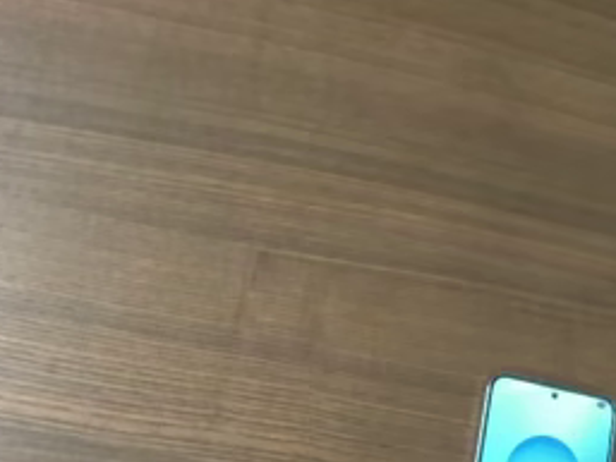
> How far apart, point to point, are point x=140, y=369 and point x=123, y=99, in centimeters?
13.6
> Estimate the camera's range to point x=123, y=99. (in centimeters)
40.3
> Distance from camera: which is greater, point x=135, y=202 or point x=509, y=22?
point x=509, y=22
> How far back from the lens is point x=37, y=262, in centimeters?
37.5
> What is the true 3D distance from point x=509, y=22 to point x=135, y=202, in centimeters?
23.6
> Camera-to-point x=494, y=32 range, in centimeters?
44.5
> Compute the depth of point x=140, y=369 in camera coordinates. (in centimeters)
36.8
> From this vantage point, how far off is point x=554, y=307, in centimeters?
40.5
